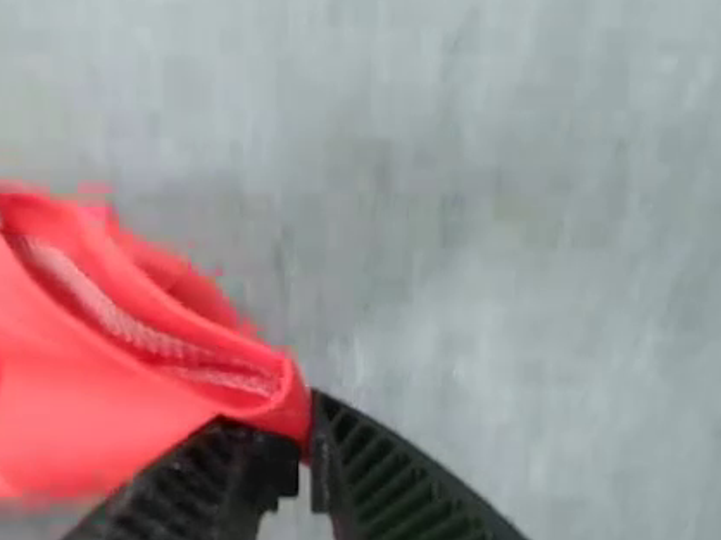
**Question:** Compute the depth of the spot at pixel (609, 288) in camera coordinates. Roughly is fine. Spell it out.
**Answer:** Eleven inches.

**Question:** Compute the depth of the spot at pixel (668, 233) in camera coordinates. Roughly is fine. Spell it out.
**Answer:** Eleven inches.

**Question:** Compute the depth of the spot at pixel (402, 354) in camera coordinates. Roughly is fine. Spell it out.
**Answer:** Eleven inches.

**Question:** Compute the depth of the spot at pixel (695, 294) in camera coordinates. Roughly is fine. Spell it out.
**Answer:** Eleven inches.

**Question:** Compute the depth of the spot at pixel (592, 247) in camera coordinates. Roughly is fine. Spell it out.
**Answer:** Eleven inches.

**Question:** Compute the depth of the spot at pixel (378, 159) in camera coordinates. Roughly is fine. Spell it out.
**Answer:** Twelve inches.

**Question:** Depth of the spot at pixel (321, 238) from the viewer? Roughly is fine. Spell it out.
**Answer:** Eleven inches.

